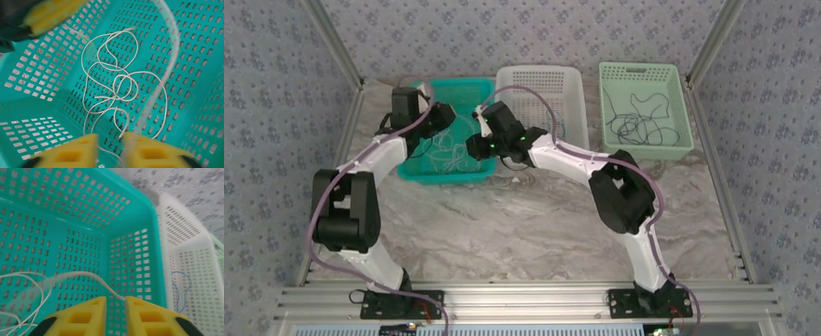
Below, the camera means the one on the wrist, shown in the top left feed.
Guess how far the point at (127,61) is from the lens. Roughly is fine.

Around 23 cm.

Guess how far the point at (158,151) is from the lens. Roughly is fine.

Around 7 cm.

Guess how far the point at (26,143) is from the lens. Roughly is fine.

Around 17 cm.

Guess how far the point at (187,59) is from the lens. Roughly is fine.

Around 20 cm.

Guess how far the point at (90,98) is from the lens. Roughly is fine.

Around 24 cm.

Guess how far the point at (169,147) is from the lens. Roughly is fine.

Around 7 cm.

